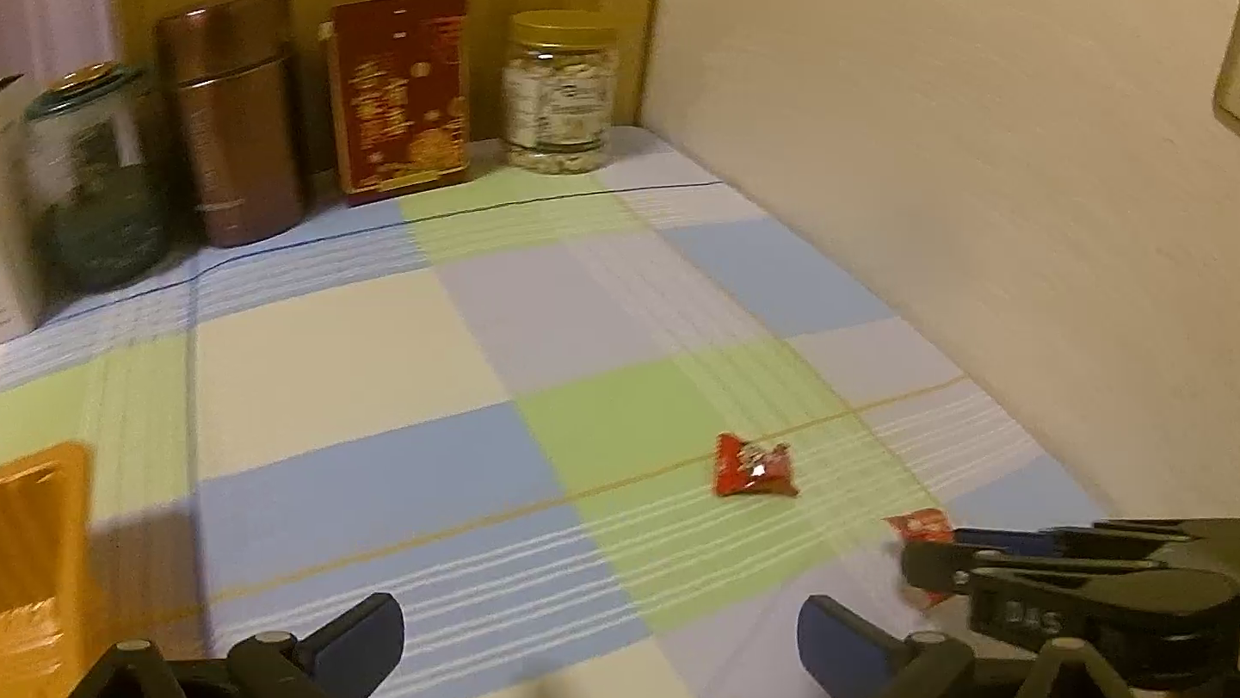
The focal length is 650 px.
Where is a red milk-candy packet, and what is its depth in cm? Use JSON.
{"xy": [745, 469], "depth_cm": 30.0}
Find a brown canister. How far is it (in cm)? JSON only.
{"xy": [229, 49], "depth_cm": 33.0}
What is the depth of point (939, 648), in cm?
8.8
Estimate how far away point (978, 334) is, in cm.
38.2
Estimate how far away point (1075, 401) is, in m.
0.32
